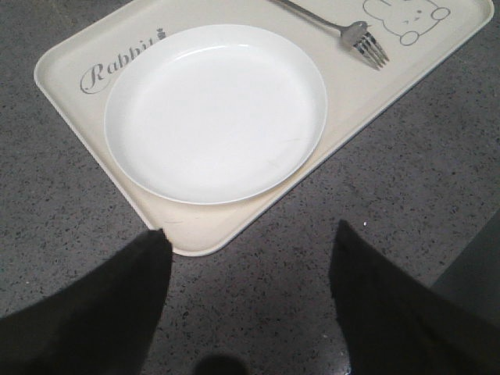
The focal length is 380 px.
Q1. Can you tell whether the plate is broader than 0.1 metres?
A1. Yes

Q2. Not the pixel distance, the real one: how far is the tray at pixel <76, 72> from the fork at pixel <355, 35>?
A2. 0.268 metres

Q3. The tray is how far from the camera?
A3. 0.376 metres

